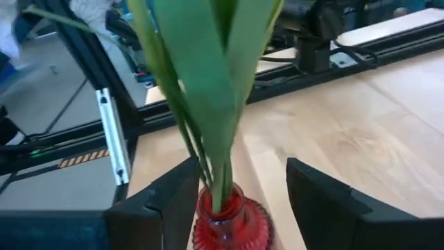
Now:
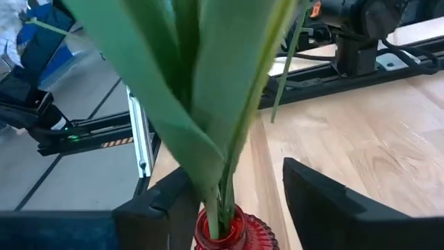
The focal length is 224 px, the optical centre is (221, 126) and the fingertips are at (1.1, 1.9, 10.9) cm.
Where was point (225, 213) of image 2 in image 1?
[226, 187]
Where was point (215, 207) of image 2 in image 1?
[221, 177]
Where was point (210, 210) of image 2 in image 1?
[216, 180]
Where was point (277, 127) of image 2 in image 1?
[251, 123]
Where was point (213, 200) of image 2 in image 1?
[219, 168]
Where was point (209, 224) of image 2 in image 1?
[213, 197]
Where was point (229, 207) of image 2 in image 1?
[229, 183]
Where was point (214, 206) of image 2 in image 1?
[220, 176]
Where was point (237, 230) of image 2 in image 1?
[236, 205]
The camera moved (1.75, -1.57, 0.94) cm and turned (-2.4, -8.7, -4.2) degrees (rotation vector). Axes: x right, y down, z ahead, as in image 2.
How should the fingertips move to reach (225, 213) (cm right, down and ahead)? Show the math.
In image 1: (226, 187)
Lens distortion: small
With the camera's turn undone = (226, 187) rotated by (2.4, 8.7, 4.2) degrees = (256, 179)
Parallax in y = 179 - 213 = -34 px
Pixels from centre = 179 - 126 = 53 px
Depth = (focal length * move down - pixels from centre * move ahead) / parallax = (224 * (-1.57) - 53 * 0.94) / (-34) = (-351.68 - 49.82) / (-34) = -401.5 / (-34) = 11.8 cm
Right of the camera = (x - centre x) * depth / focal length = (225 - 221) * 11.8 / 224 = 0.2 cm
Down from the camera = (y - centre y) * depth / focal length = (213 - 126) * 11.8 / 224 = 4.6 cm
Offset = (right, down, depth) - fingertips = (0.2, 4.6, 11.8) - (1.1, 1.9, 10.9) = (-0.9, 2.7, 0.9) cm
Between the fingers? no
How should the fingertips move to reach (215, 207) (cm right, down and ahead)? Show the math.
In image 1: (221, 177)
Lens distortion: small
With the camera's turn undone = (221, 177) rotated by (2.4, 8.7, 4.2) degrees = (252, 169)
Parallax in y = 169 - 207 = -38 px
Pixels from centre = 169 - 126 = 43 px
Depth = (focal length * move down - pixels from centre * move ahead) / parallax = (224 * (-1.57) - 43 * 0.94) / (-38) = (-351.68 - 40.42) / (-38) = -392.1 / (-38) = 10.3 cm
Right of the camera = (x - centre x) * depth / focal length = (215 - 221) * 10.3 / 224 = -0.3 cm
Down from the camera = (y - centre y) * depth / focal length = (207 - 126) * 10.3 / 224 = 3.7 cm
Offset = (right, down, depth) - fingertips = (-0.3, 3.7, 10.3) - (1.1, 1.9, 10.9) = (-1.4, 1.8, -0.6) cm
Between the fingers? maybe
